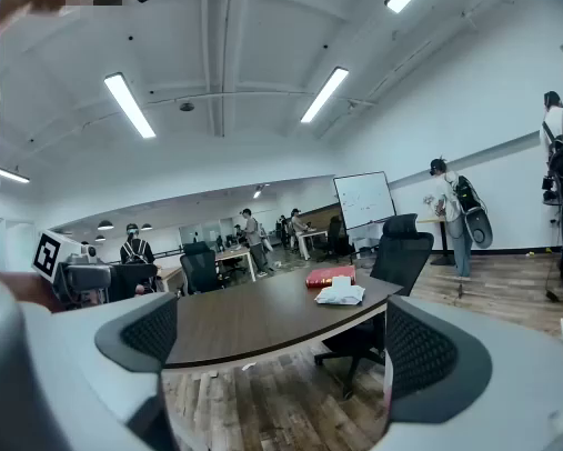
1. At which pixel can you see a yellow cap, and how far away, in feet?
I don't see any yellow cap in this image.
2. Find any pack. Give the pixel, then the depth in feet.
column 339, row 296, 2 ft
